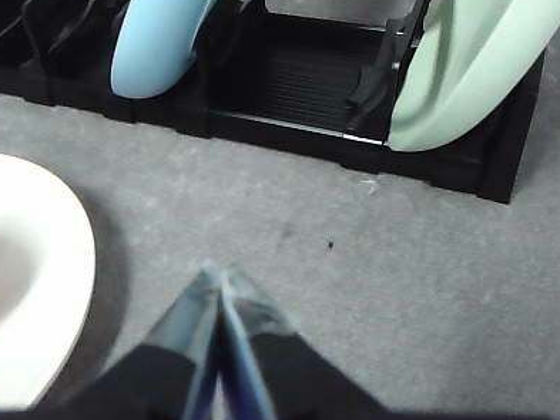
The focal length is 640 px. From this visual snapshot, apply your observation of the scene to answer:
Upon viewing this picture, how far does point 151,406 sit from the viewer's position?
0.079 m

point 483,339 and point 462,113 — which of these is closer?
point 462,113

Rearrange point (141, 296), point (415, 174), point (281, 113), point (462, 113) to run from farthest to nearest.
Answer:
point (281, 113) > point (415, 174) > point (141, 296) > point (462, 113)

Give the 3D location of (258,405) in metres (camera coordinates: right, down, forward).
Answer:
(-0.003, 0.025, 0.086)

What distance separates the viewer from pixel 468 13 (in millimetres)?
385

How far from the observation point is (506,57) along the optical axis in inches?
9.81

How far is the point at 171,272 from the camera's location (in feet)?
1.132

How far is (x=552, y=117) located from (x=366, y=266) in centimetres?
15.1

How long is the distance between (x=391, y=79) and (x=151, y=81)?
0.127 m

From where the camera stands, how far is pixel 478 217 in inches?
13.85

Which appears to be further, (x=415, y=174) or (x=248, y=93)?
(x=248, y=93)

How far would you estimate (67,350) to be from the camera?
0.292m

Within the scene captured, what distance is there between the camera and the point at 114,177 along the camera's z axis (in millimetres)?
390

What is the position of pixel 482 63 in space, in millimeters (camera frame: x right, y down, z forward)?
(77, -56, 250)

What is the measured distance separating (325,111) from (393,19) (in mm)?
80

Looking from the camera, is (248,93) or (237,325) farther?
(248,93)

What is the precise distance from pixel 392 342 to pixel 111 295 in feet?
0.474

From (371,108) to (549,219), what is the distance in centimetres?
10.8

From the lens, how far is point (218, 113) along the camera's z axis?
388 mm

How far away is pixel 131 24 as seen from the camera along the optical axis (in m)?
0.288

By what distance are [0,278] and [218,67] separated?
17.9 centimetres

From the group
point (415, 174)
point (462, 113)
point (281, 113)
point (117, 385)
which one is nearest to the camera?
point (117, 385)

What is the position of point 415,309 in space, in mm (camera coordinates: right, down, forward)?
(65, 48, 322)
